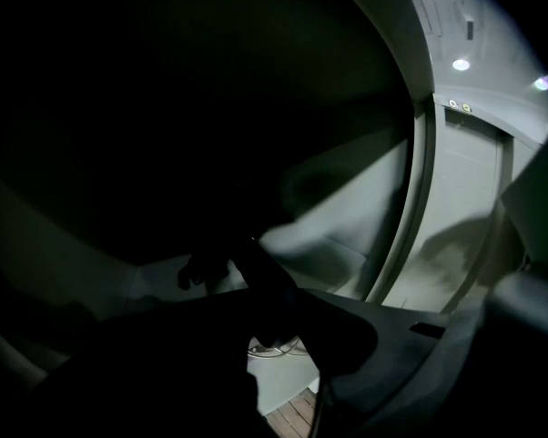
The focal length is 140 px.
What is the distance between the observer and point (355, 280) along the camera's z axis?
22.0 centimetres

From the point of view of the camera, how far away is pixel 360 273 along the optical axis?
21.1 cm

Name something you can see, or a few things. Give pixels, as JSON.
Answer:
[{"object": "grey inner wall", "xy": [348, 208]}, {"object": "umbrella", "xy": [256, 268]}]

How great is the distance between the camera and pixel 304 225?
310 mm

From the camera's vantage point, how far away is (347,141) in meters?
0.185

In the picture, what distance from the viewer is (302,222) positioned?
31.5 centimetres

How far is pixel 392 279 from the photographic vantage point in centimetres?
12.4

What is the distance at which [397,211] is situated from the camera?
14.8 cm

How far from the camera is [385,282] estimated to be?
0.138 metres
